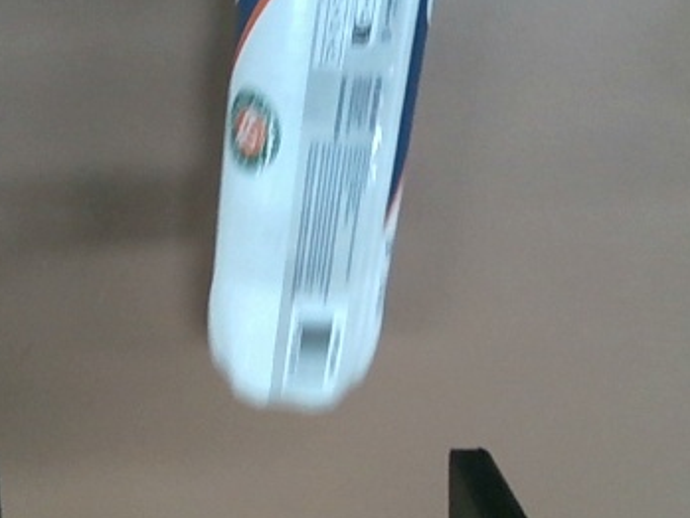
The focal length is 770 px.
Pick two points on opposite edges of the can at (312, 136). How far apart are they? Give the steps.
Real size ≈ 6.5 cm
Edge pixels: (226, 126), (407, 148)
Size in the image = √((407 - 226)² + (148 - 126)²) = 182 px
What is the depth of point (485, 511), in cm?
12.4
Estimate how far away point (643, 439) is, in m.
0.400
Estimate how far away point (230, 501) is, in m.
0.415
